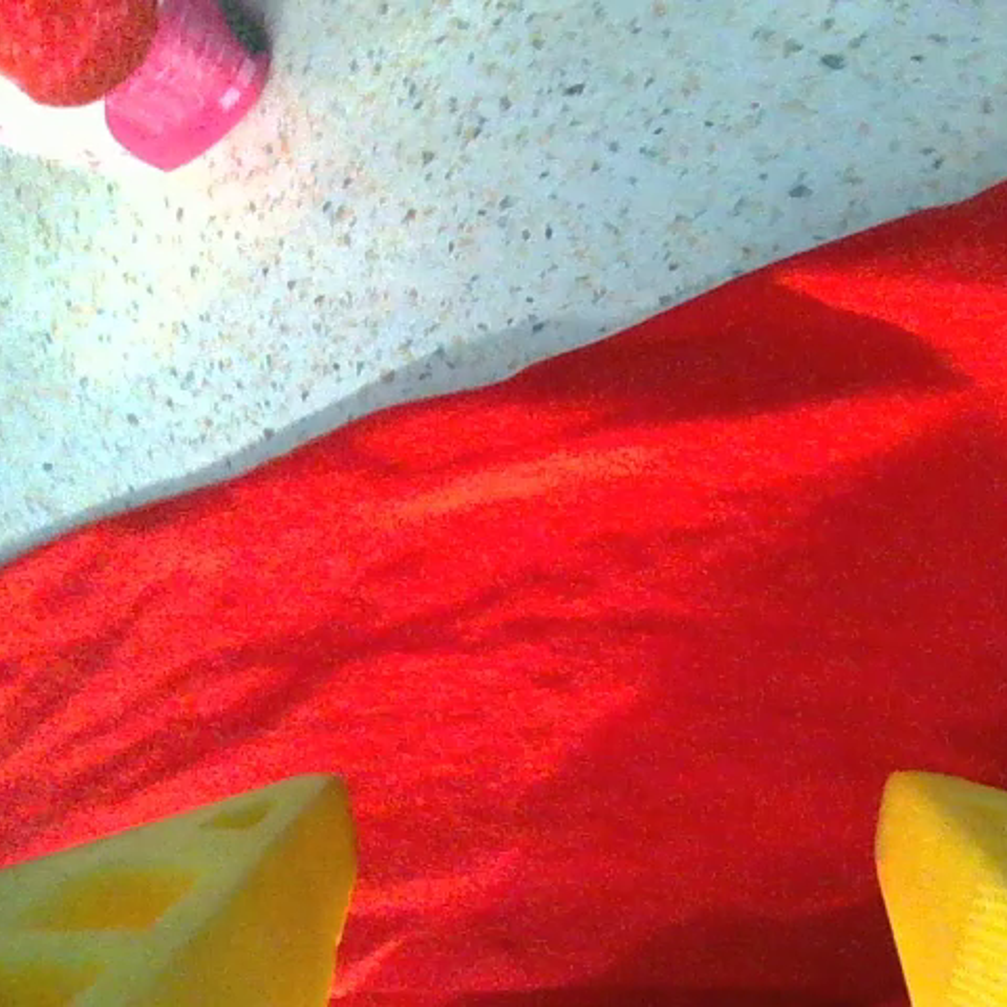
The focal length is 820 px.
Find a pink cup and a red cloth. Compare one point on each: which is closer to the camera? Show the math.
Pink cup: at (196, 84), depth ≈ 20.5 cm
Red cloth: at (615, 619), depth ≈ 17.6 cm
Compare the depths: 17.6 < 20.5
Closer to the camera: red cloth
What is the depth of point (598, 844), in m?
0.176
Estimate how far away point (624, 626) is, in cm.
17.6
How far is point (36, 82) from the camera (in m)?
0.181
